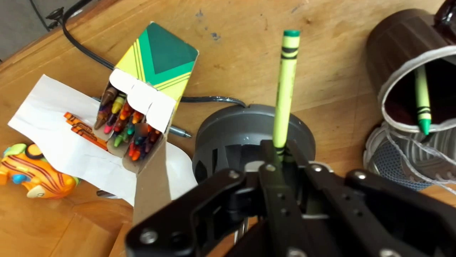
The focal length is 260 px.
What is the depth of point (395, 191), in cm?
10.8
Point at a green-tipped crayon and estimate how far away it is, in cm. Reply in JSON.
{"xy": [422, 93], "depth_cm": 19.7}
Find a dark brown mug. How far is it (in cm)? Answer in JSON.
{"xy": [402, 46], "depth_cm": 19.0}
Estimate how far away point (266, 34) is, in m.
0.26
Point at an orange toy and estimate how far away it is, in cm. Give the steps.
Location: (39, 175)
Endpoints: (28, 197), (45, 158)
Size in the image = sqrt((45 - 28)**2 + (197 - 158)**2) = 43 px
True size ~ 6.8 cm
Depth = focal length * true size / size in the image = 260 * 6.8 / 43 = 41.1 cm
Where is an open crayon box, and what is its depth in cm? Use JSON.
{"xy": [171, 60], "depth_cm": 24.3}
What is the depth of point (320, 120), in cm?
33.0
